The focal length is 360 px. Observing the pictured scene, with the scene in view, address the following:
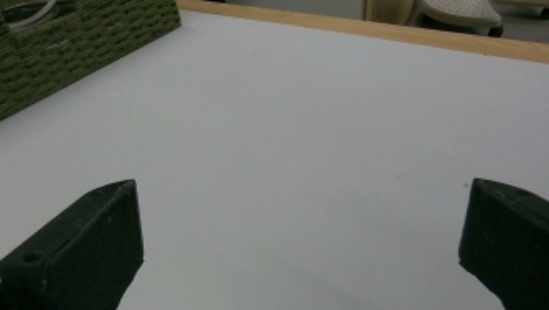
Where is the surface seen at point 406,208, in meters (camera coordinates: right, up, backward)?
(0.091, -0.037, -0.248)

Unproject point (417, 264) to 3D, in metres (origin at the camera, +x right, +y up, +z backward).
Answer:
(0.086, -0.066, -0.214)

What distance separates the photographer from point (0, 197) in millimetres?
301

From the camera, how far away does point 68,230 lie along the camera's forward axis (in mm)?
68

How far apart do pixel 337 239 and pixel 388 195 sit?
0.054m

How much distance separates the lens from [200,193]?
0.279 meters

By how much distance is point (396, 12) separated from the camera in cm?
174.3

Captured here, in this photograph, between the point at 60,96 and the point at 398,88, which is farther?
the point at 60,96

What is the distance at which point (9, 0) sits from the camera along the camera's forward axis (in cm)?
38.0

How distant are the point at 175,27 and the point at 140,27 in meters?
0.062

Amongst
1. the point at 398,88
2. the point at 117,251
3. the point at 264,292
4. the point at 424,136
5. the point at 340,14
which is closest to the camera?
the point at 117,251

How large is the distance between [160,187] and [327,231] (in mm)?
140

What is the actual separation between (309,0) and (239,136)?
56.59 inches

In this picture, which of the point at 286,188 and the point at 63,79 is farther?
the point at 63,79

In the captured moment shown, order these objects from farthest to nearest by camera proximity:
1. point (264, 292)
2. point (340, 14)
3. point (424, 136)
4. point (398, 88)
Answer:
point (340, 14) > point (398, 88) > point (424, 136) > point (264, 292)

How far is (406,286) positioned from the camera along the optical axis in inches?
8.02

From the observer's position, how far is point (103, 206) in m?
0.077

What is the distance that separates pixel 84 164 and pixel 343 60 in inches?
11.69

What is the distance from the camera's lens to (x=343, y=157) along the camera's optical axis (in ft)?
0.965

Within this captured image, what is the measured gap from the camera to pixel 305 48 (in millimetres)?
456

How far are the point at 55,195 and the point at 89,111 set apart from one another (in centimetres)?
13.1

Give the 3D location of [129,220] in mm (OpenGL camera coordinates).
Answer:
(-35, -16, -86)
